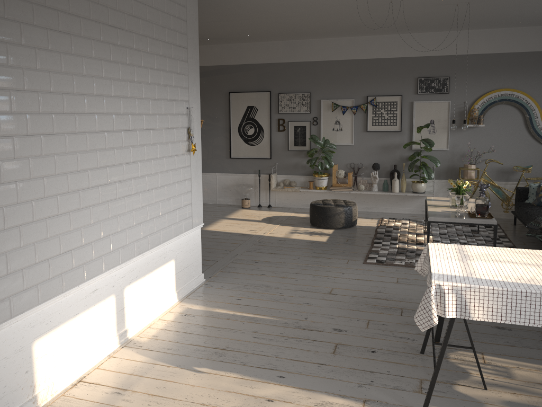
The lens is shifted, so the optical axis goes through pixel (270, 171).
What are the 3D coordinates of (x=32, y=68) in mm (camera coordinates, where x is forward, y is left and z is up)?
(2569, 1311, 566)

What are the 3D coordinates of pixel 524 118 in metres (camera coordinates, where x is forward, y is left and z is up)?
(7.34, -3.97, 0.83)

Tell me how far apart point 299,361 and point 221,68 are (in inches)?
257

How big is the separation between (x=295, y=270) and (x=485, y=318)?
282 centimetres

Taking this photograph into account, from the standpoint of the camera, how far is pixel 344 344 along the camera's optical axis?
3407mm

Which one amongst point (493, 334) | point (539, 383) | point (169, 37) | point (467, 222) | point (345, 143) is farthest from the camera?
point (345, 143)

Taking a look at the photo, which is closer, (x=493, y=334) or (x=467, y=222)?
(x=493, y=334)

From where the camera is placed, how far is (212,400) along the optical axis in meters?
2.74

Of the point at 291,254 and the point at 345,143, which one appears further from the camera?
the point at 345,143

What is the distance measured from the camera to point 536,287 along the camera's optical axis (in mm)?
2360

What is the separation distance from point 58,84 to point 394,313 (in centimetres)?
308

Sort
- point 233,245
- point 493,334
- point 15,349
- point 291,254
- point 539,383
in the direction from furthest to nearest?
point 233,245
point 291,254
point 493,334
point 539,383
point 15,349

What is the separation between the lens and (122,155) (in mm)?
3374

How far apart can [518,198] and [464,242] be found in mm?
1534

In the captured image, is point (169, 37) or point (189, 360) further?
point (169, 37)

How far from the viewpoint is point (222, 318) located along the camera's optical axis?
12.7ft

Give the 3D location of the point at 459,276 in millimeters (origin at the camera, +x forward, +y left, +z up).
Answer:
(2532, -1017, -567)

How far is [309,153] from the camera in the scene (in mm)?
7963

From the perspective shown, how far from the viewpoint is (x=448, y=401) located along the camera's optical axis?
107 inches

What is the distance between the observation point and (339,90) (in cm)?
814

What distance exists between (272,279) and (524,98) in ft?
16.9

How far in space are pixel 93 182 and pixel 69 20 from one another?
1.02 metres

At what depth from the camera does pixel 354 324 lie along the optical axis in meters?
3.74
